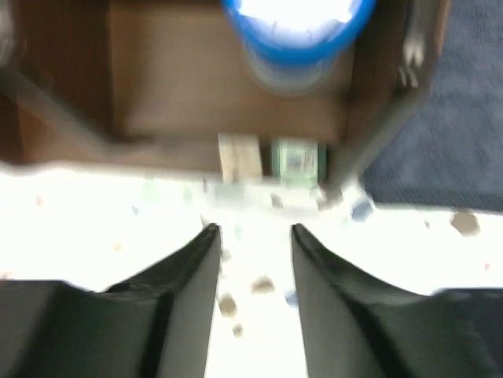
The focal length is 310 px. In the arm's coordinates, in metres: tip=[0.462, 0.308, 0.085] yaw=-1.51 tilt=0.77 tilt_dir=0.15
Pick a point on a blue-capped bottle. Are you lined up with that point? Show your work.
Blue-capped bottle: at (295, 31)
Where the gripper would land if lowered vertically: (263, 209)
Gap right in the image ≈ 0.014 m
Gap up in the image ≈ 0.056 m
Image right, in the arm's axes = (cos(yaw), sin(yaw)) = (cos(-1.51), sin(-1.51)) = (0.061, -0.998)
Image up, in the arm's axes = (-sin(yaw), cos(yaw)) = (0.998, 0.061)
Move = gap right × image right + gap up × image up = 0.014 × (0.061, -0.998) + 0.056 × (0.998, 0.061) = (0.057, -0.011) m
Target = tip + move = (0.462, 0.308) + (0.057, -0.011) = (0.519, 0.297) m
Length of the move = √(0.057² + (-0.011)²) = 0.058 m
Lined up (within 0.02 m)? 0.058 ≥ 0.02, so no
